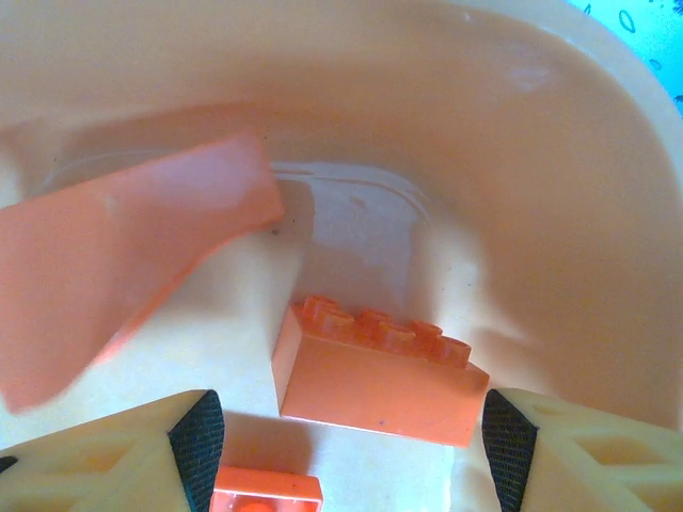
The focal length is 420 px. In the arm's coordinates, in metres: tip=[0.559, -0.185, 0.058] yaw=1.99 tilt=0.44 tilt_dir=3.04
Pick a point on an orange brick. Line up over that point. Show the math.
Orange brick: at (366, 372)
Going straight down, the gripper lands at: (349, 401)
Error right in the picture ~ 0.004 m
Error up in the picture ~ 0.007 m
Picture right, in the arm's axes = (cos(yaw), sin(yaw)) = (cos(1.99), sin(1.99)) = (-0.407, 0.913)
Picture up, in the arm's axes = (-sin(yaw), cos(yaw)) = (-0.913, -0.407)
Move = error right * picture right + error up * picture up = 0.004 * (-0.407, 0.913) + 0.007 * (-0.913, -0.407) = (-0.008, 0.001) m
Target = tip + move = (0.559, -0.185) + (-0.008, 0.001) = (0.551, -0.184) m
Distance to move = sqrt((-0.008)**2 + 0.001**2) = 0.008 m
Already lined up (within 0.02 m)? 0.008 < 0.02, so yes
